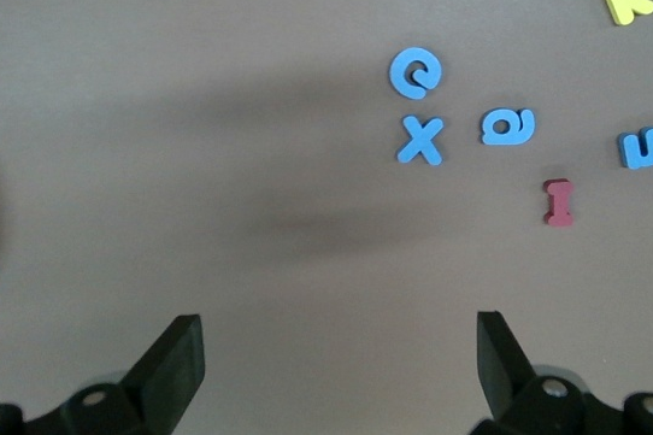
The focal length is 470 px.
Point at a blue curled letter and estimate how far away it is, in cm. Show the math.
Location: (425, 76)
Edges: (396, 90), (433, 54)
Apparent size = sqrt((433 - 396)^2 + (90 - 54)^2) = 52 px
Real size: about 3.3 cm
Depth = focal length * real size / apparent size = 470 * 3.3 / 52 = 29.8 cm
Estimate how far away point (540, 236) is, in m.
0.327
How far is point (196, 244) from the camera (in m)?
0.340
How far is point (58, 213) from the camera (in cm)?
33.9
